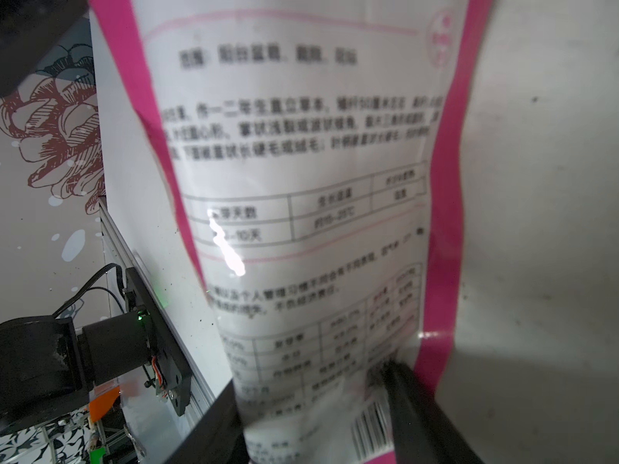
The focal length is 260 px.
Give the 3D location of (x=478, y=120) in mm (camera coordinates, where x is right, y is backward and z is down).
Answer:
(43, -65, -27)

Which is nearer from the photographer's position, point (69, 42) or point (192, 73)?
point (192, 73)

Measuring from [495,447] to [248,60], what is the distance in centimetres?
11.7

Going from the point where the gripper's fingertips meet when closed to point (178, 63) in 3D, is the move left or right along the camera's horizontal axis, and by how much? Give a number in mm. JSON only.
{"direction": "left", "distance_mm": 27}

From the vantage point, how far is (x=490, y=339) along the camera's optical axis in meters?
0.075

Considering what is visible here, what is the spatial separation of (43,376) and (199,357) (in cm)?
14.8

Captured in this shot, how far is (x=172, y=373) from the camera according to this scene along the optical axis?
299 mm

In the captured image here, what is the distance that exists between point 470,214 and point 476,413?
60 millimetres

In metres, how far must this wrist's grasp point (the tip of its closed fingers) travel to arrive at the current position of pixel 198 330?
0.187

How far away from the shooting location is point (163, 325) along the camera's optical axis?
32.1 cm

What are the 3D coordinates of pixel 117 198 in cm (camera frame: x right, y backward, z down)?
(-28.7, -40.1, -4.7)

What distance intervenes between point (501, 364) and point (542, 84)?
6.9 cm

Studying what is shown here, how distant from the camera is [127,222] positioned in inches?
14.91

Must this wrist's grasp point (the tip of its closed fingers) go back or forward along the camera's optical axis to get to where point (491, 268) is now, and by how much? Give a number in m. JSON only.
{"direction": "back", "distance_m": 0.025}

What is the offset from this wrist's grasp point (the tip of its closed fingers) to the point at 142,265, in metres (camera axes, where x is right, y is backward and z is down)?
(-0.224, -0.258, -0.009)

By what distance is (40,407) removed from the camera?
0.816 feet

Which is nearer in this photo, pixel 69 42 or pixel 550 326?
pixel 550 326

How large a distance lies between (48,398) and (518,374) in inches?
14.61

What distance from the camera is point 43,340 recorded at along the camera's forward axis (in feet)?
0.902

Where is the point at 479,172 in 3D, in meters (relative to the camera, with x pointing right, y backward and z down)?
(0.045, -0.067, -0.015)

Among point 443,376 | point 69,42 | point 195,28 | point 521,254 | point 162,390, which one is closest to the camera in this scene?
point 195,28

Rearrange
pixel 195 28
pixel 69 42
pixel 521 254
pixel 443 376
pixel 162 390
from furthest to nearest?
pixel 69 42 > pixel 162 390 > pixel 443 376 > pixel 521 254 > pixel 195 28

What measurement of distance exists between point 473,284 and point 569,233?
0.025 m

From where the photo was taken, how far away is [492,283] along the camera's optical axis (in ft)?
0.234

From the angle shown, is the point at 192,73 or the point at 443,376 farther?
the point at 443,376

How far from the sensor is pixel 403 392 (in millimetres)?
74

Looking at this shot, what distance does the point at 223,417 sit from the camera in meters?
0.070
